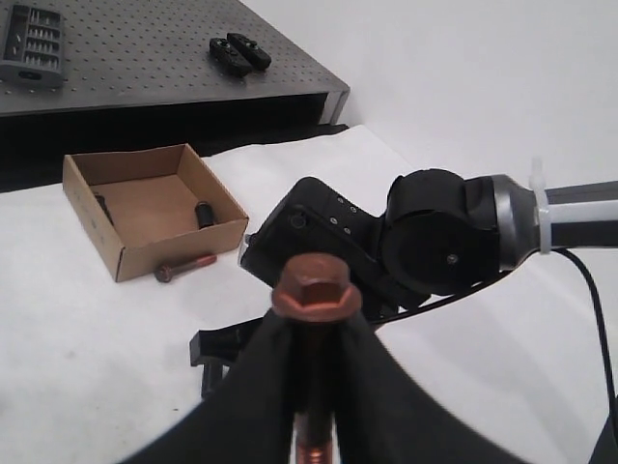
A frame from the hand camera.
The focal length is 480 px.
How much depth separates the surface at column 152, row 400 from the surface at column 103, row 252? My estimate is 9 cm.
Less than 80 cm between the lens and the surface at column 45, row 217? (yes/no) yes
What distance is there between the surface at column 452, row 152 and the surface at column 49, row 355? ~67 cm
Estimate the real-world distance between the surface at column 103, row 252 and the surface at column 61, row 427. approx 18 cm
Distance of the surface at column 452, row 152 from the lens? Depth: 83 cm.
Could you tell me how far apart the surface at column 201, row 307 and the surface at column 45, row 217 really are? Close to 19 cm.
